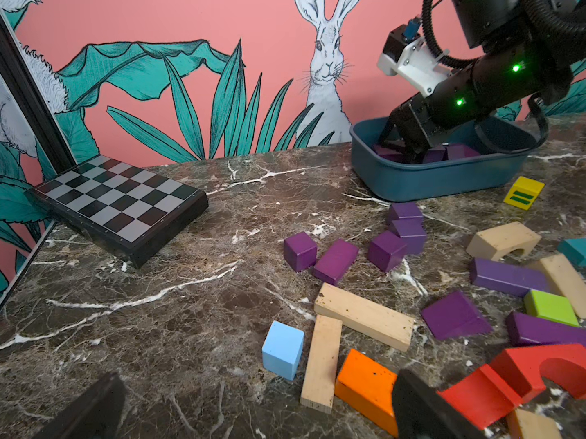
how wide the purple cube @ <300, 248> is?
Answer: about 4.1 cm
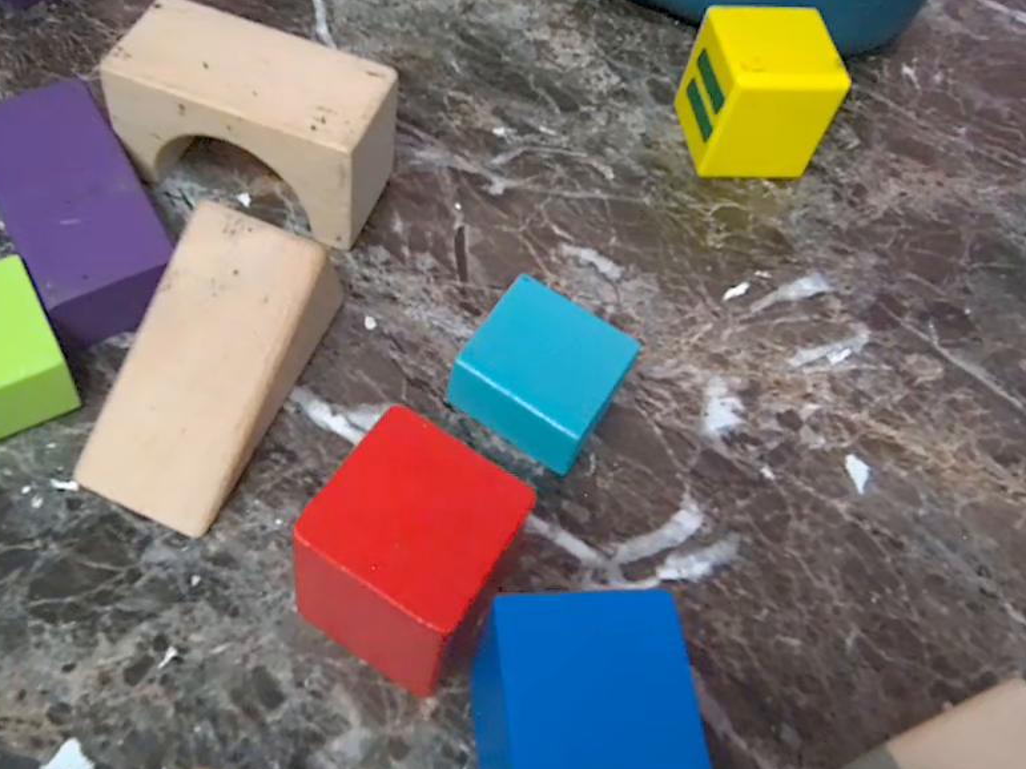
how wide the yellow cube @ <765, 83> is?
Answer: about 4.0 cm
